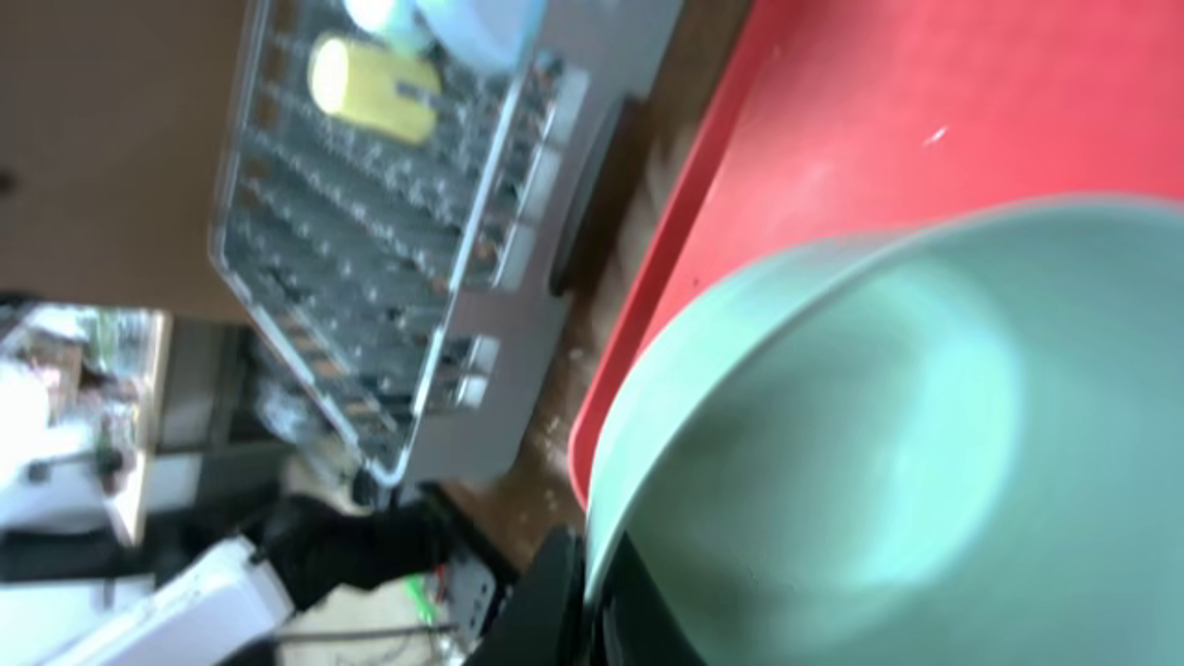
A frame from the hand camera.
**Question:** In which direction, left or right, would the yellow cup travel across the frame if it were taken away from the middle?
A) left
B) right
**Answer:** A

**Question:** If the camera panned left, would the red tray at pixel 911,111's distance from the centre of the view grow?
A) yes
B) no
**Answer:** A

